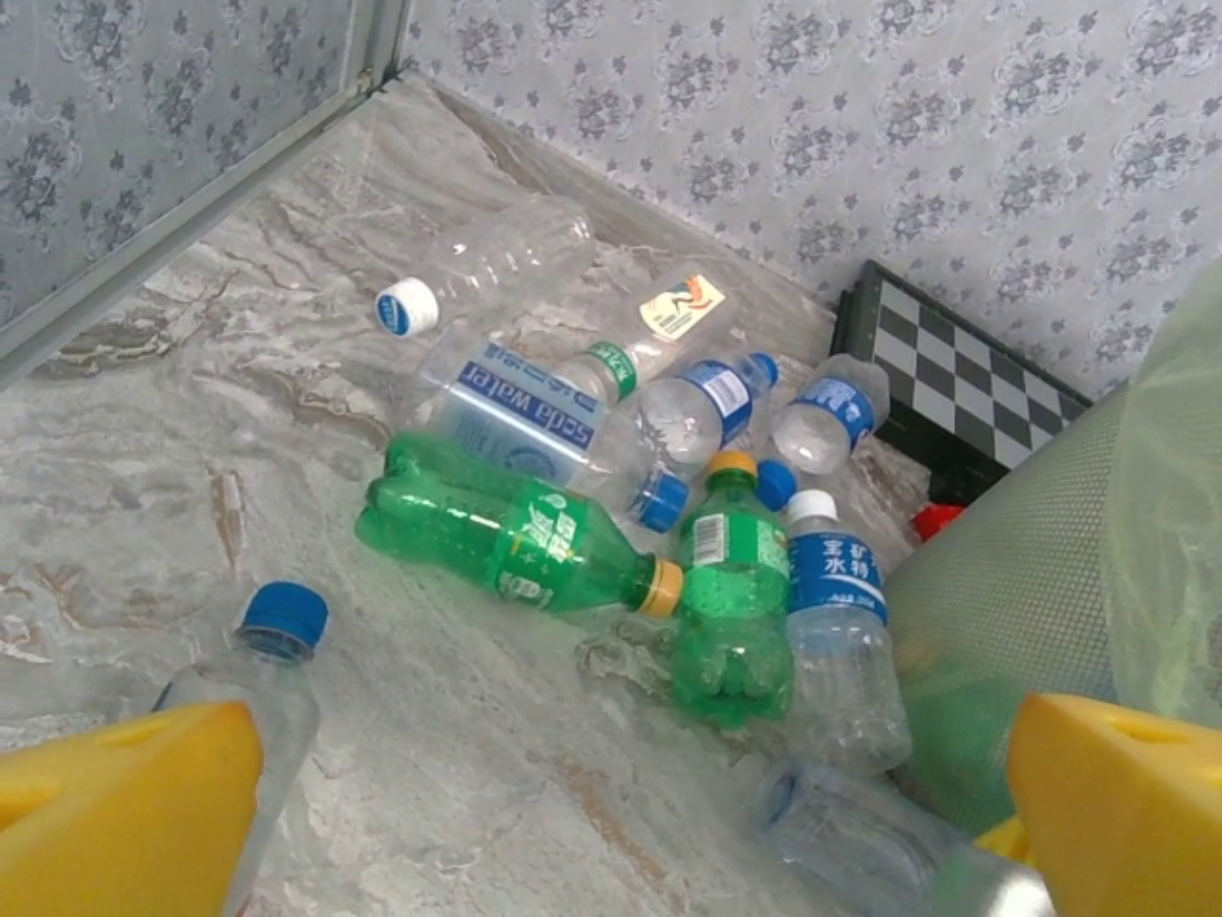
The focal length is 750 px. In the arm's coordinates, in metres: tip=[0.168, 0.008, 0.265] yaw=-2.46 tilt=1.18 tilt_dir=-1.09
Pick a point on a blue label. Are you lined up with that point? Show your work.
Blue label: pixel (833, 568)
Where the gripper would land, going straight down: below the picture
Gap right in the picture ~ 0.212 m
Gap up in the picture ~ 0.185 m
Picture right, in the arm's axes = (cos(yaw), sin(yaw)) = (cos(-2.46), sin(-2.46)) = (-0.777, -0.630)
Picture up, in the arm's axes = (-sin(yaw), cos(yaw)) = (0.630, -0.777)
Move = gap right * picture right + gap up * picture up = 0.212 * (-0.777, -0.630) + 0.185 * (0.630, -0.777) = (-0.048, -0.277) m
Target = tip + move = (0.168, 0.008) + (-0.048, -0.277) = (0.120, -0.269) m
Length of the move = sqrt((-0.048)**2 + (-0.277)**2) = 0.281 m
Lined up (within 0.02 m)? 0.281 >= 0.02, so no
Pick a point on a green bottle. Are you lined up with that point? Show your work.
Green bottle: pixel (541, 545)
Where the gripper would land, going straight down: below the picture
Gap right in the picture ~ 0.046 m
Gap up in the picture ~ 0.158 m
Picture right, in the arm's axes = (cos(yaw), sin(yaw)) = (cos(-2.46), sin(-2.46)) = (-0.777, -0.630)
Picture up, in the arm's axes = (-sin(yaw), cos(yaw)) = (0.630, -0.777)
Move = gap right * picture right + gap up * picture up = 0.046 * (-0.777, -0.630) + 0.158 * (0.630, -0.777) = (0.064, -0.152) m
Target = tip + move = (0.168, 0.008) + (0.064, -0.152) = (0.232, -0.144) m
Length of the move = sqrt(0.064**2 + (-0.152)**2) = 0.165 m
Lined up (within 0.02 m)? 0.165 >= 0.02, so no
